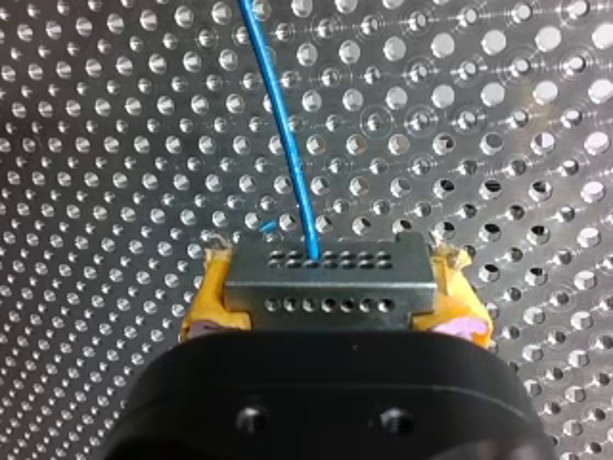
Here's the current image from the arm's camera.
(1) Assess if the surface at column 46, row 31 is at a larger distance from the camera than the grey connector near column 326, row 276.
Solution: yes
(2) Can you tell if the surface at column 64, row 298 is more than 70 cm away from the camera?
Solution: no
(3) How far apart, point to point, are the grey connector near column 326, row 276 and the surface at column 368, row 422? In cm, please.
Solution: 4.9 cm
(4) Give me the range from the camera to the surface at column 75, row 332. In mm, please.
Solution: 394 mm
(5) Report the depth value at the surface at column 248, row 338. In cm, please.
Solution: 8.7 cm
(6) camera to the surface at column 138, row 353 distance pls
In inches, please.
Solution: 14.9 in
